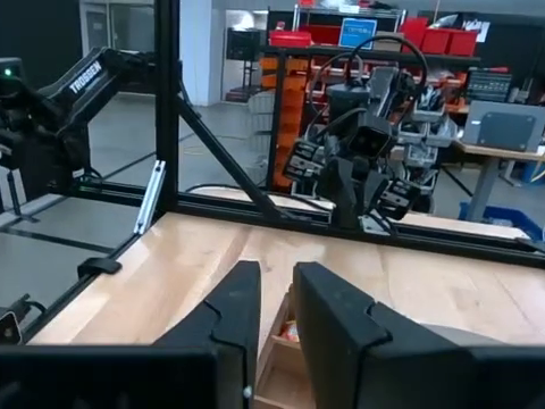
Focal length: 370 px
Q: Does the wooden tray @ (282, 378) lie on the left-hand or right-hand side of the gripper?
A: right
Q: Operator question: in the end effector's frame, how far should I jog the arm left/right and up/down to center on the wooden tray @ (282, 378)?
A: right 1.2 in, then down 9.6 in
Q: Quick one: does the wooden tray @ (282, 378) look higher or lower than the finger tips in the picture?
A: lower
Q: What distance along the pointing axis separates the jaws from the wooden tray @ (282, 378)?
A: 7.8 in
